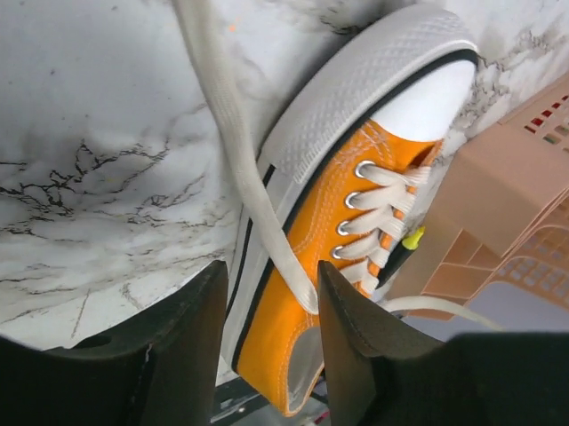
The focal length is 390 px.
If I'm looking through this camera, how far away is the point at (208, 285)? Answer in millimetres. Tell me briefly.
From the lens, the point at (208, 285) is about 111 mm away.

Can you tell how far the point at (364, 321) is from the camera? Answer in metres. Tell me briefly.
The estimated depth of the point at (364, 321) from the camera is 0.085 m.

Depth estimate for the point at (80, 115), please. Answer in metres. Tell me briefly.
The z-distance from the camera to the point at (80, 115) is 0.112 m.

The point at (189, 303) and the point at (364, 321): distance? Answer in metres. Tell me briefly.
From the point at (189, 303) to the point at (364, 321) it is 0.043 m.

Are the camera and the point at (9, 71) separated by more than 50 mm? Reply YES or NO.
YES.

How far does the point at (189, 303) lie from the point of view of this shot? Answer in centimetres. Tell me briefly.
From the viewpoint of this photo, the point at (189, 303) is 9.6 cm away.

